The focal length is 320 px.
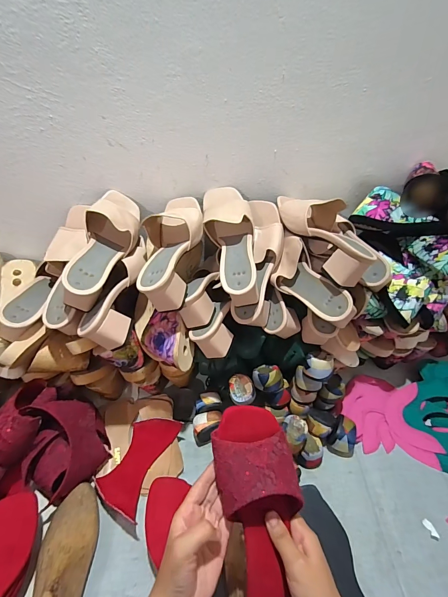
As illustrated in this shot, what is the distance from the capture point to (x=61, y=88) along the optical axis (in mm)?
471

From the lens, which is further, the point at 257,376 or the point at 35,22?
the point at 257,376

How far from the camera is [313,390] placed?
599 millimetres

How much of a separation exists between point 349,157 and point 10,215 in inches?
26.31

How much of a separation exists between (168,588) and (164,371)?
34.2cm

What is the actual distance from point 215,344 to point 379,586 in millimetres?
423

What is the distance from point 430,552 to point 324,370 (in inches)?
12.13

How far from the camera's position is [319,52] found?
1.597 ft

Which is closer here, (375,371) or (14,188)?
(14,188)

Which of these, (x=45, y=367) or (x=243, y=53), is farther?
(x=45, y=367)

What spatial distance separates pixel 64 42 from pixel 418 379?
0.871 metres

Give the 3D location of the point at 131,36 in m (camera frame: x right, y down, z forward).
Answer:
(-0.129, -0.365, 0.439)

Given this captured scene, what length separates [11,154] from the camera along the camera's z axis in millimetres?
534

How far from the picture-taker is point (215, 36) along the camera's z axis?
0.453 meters

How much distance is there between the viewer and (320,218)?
2.005 feet

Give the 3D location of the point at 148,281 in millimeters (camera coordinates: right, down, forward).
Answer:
(-110, -26, 463)

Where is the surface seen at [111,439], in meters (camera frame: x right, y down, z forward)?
(-0.212, 0.266, 0.596)

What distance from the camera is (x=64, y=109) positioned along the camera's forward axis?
0.491 m

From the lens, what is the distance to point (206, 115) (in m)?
0.520

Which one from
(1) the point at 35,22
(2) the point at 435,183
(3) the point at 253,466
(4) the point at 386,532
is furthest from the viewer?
(2) the point at 435,183

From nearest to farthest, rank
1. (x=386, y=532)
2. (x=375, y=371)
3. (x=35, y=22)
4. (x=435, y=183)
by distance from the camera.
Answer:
1. (x=35, y=22)
2. (x=386, y=532)
3. (x=435, y=183)
4. (x=375, y=371)

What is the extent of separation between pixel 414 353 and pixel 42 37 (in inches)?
33.41

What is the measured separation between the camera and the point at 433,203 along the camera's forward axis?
596 millimetres
